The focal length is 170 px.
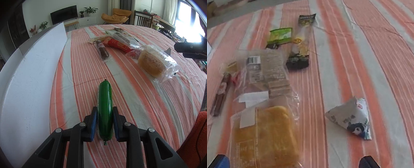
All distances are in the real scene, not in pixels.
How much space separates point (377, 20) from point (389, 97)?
242 mm

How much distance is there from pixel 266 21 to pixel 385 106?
0.415 m

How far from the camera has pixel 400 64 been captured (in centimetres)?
28.6

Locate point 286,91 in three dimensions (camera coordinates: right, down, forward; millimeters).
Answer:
(-37, 12, 266)

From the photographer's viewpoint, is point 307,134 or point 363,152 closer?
point 363,152

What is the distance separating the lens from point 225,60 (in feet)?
1.283

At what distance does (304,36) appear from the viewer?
36.5 centimetres

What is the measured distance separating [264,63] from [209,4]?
113.36 inches

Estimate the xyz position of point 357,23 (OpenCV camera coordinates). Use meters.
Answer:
(0.116, -0.152, 0.398)

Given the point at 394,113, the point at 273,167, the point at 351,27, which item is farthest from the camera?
the point at 351,27

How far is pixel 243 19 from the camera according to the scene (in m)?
0.548

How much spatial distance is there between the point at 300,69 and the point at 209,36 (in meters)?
0.433

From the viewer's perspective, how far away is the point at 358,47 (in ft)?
1.095

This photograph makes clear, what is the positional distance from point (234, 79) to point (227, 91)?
0.089 ft

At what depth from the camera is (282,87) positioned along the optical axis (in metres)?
0.266

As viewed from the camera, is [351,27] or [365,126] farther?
[351,27]

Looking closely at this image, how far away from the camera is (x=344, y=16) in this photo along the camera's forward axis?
1.412 feet

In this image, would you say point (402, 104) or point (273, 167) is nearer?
point (273, 167)

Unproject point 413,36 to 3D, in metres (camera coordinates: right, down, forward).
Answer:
(0.239, -0.117, 0.340)

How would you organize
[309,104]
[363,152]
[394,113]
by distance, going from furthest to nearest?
[309,104], [394,113], [363,152]

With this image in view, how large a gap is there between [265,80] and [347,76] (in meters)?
0.133

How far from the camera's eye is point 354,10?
45.1cm

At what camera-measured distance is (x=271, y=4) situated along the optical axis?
208.6 centimetres
